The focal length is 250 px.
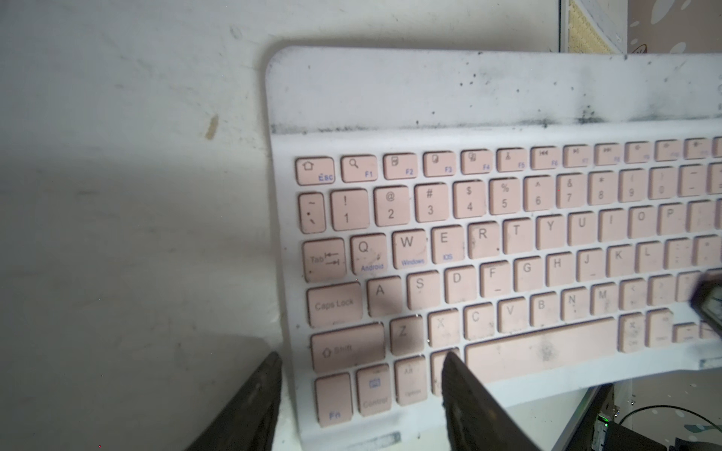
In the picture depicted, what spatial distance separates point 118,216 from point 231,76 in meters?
0.06

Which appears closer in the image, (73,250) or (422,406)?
(73,250)

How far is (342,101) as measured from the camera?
0.310 ft

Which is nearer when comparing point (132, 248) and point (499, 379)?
point (132, 248)

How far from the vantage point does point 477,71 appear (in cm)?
10.6

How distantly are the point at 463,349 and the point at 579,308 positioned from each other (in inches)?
2.47

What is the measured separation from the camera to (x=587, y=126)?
0.12 meters

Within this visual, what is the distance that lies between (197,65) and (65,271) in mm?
68

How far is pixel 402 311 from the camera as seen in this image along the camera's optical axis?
0.10m

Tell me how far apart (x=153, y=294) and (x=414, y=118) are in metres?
0.11

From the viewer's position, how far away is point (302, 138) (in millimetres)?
91

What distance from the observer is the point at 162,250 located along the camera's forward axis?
3.15 inches

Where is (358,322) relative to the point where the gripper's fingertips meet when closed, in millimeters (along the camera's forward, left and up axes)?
(3, 0, 14)

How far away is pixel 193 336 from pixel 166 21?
0.10 m

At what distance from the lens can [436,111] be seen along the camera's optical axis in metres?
0.10

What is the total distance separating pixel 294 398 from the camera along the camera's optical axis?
10.2cm

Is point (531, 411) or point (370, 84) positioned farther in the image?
point (531, 411)

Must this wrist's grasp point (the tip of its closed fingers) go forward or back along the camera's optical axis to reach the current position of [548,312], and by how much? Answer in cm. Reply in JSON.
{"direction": "forward", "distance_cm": 2.2}

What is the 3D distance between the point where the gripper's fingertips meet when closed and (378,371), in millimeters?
10

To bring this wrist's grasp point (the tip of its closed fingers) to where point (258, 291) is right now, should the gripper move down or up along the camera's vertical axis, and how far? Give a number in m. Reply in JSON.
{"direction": "up", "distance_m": 0.025}

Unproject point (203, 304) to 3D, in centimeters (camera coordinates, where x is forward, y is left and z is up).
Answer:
(8.7, 5.4, -2.7)

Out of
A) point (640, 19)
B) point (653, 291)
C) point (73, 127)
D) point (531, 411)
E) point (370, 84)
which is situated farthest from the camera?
point (640, 19)

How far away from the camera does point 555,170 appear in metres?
0.12

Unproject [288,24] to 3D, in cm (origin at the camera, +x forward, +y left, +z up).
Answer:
(9.9, 2.8, 7.3)

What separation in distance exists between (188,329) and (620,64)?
208mm

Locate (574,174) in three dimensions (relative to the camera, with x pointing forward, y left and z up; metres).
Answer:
(0.116, -0.099, 0.020)

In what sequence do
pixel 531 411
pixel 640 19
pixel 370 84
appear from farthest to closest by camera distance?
pixel 640 19, pixel 531 411, pixel 370 84
